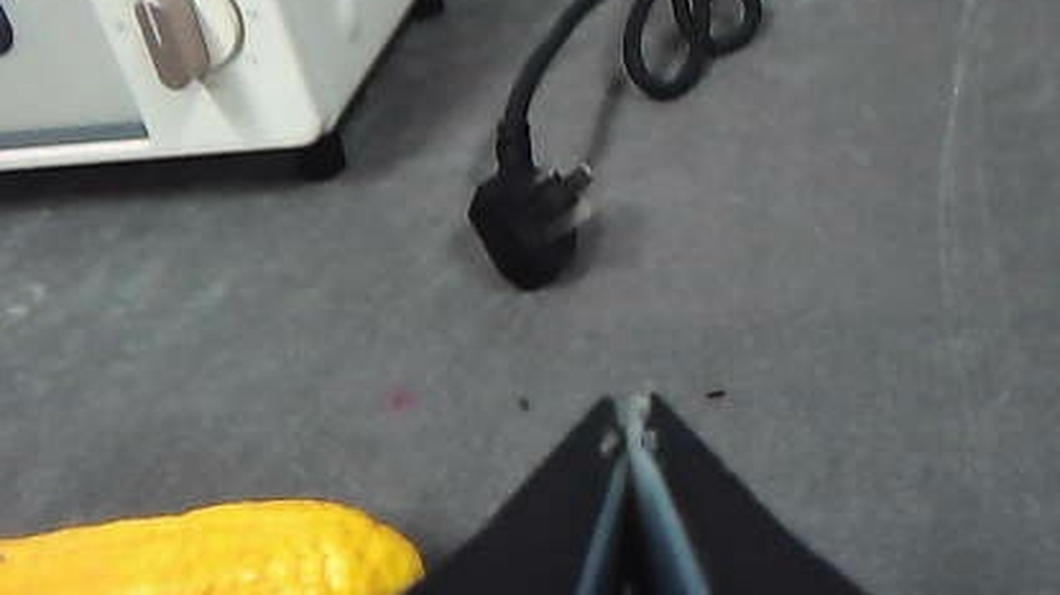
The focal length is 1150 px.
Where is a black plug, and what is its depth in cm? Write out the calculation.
Position in the image: (527, 213)
Edges: (517, 286), (533, 167)
Apparent size = √((533 - 517)² + (286 - 167)²) = 120 px
Real size ≈ 3.7 cm
Distance from the camera = focal length · real size / apparent size = 1150 · 3.7 / 120 = 35.5 cm
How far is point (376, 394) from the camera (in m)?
0.326
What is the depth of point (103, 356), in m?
0.360
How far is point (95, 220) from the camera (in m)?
0.432
